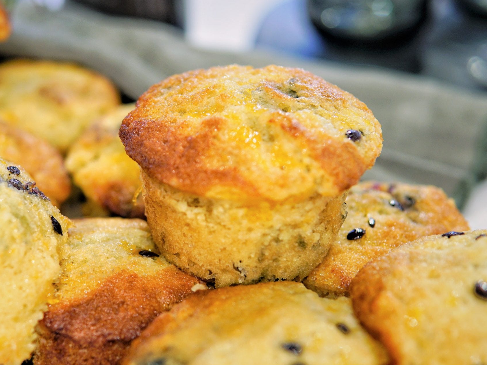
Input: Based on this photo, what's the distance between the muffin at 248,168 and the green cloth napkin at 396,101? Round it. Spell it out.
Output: Eighteen centimetres
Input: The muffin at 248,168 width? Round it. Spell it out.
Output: Six centimetres
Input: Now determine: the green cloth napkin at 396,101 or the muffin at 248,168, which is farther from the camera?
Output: The green cloth napkin
